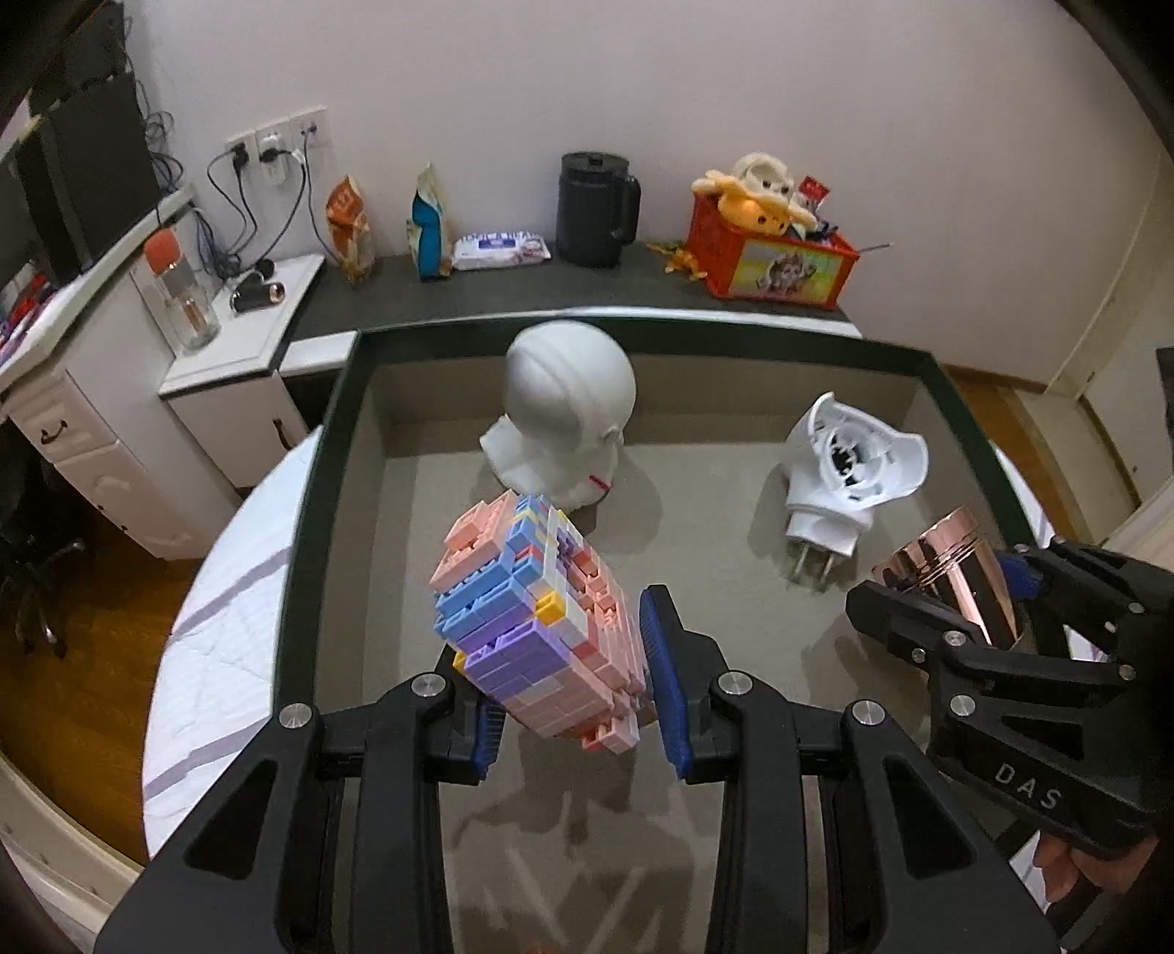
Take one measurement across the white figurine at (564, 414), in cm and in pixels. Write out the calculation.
Physical span ≈ 3.9 cm
Endpoints: (504, 396), (621, 432)
Span in the image = √((621 − 504)² + (432 − 396)²) = 122 px
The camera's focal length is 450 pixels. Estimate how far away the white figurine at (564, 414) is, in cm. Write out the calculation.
Depth = focal length × physical span ÷ span in the image = 450 × 3.9 ÷ 122 = 14.4 cm
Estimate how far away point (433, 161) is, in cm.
71.8
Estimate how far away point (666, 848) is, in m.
0.111
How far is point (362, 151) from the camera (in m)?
0.657
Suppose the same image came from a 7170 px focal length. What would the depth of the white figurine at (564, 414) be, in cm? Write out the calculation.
Depth = focal length × physical span ÷ span in the image = 7170 × 3.9 ÷ 122 = 229.2 cm
